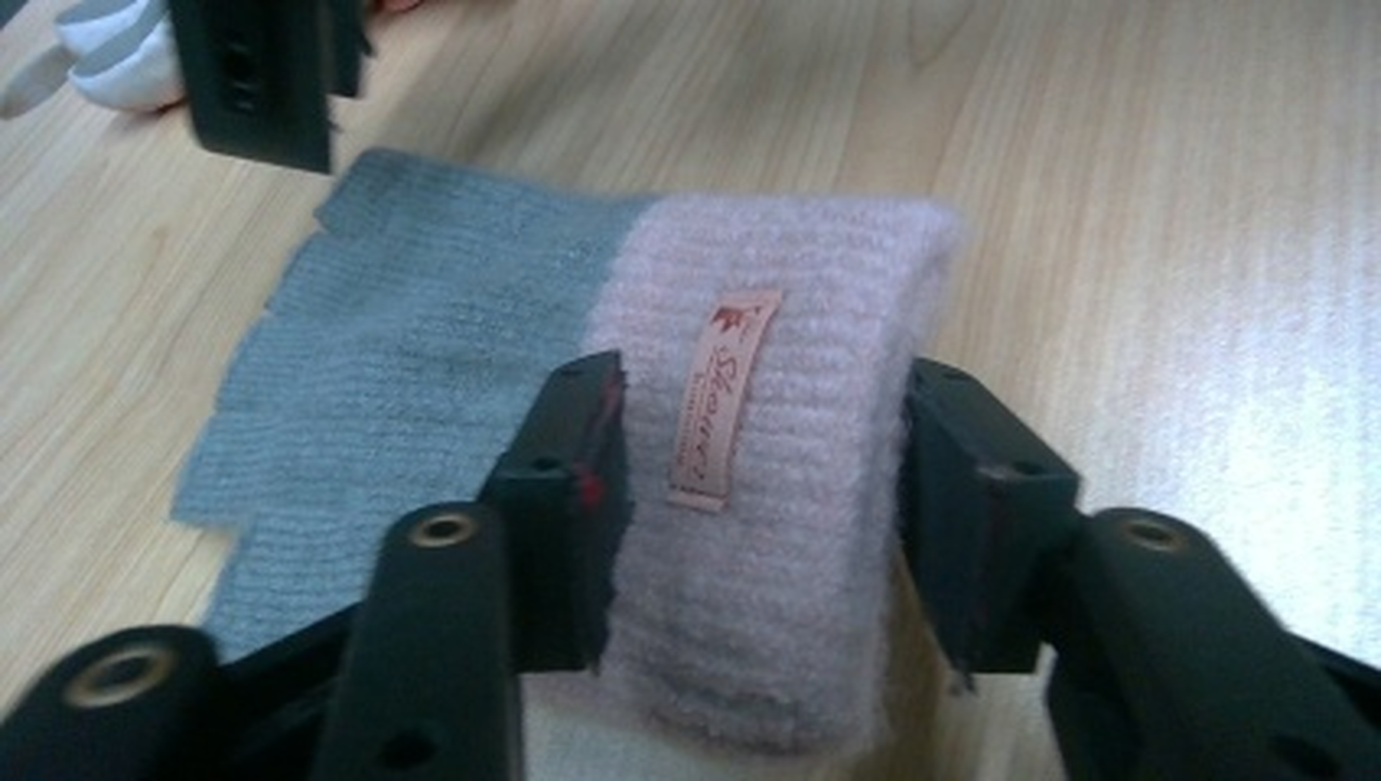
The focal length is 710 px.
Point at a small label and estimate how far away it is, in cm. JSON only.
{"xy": [731, 336], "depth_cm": 10.0}
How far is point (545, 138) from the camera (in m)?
0.19
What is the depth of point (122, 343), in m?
0.21
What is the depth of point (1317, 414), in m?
0.10
